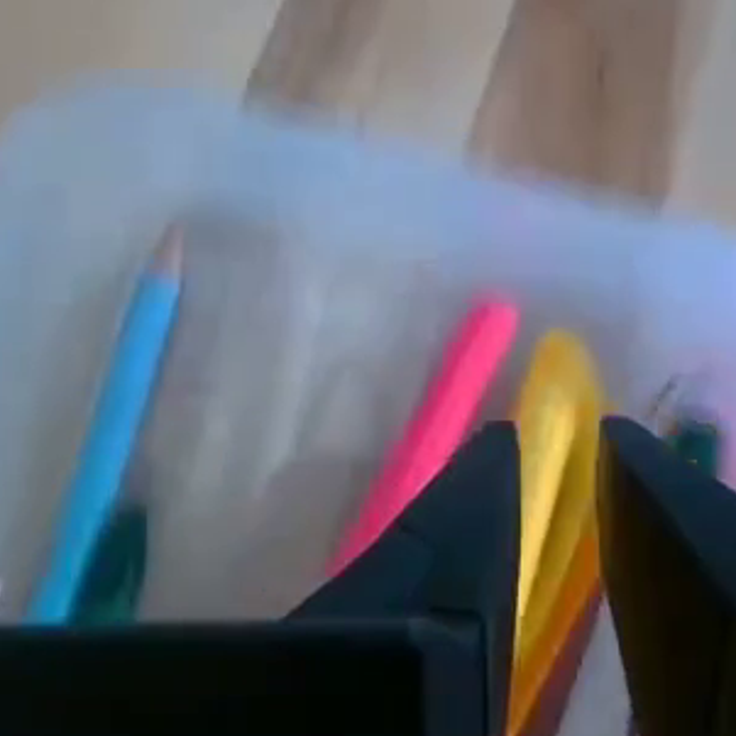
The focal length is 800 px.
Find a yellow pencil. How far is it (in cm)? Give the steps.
Location: (553, 424)
Endpoints: (554, 667), (562, 332)
Apparent span = sqrt((562 - 554)^2 + (667 - 332)^2) = 335 px
Physical span: about 5.7 cm
Distance = focal length * physical span / apparent span = 800 * 5.7 / 335 = 13.6 cm
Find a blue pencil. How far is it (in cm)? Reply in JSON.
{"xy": [116, 424], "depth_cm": 12.9}
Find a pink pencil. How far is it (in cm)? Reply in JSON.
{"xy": [441, 416], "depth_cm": 13.5}
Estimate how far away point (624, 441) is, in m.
0.10
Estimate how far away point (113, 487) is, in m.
0.13
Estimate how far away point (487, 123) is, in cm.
16.1
